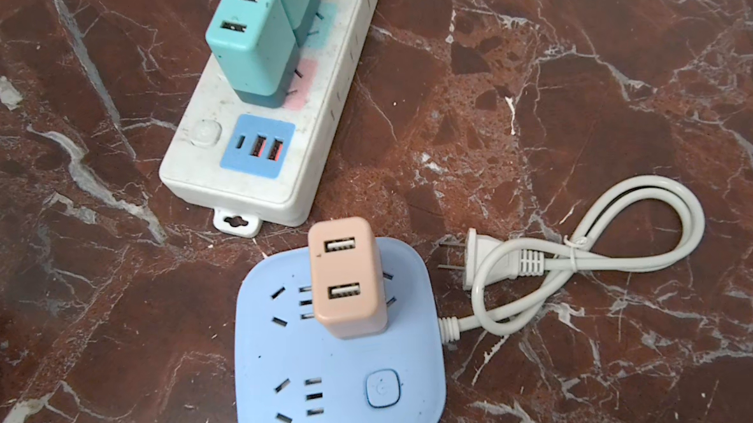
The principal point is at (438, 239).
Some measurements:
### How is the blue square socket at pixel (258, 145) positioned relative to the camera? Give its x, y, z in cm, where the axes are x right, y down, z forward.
(-9.5, -5.5, 24.3)

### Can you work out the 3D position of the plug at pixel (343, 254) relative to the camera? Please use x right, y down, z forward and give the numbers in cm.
(-3.4, 0.2, 17.4)

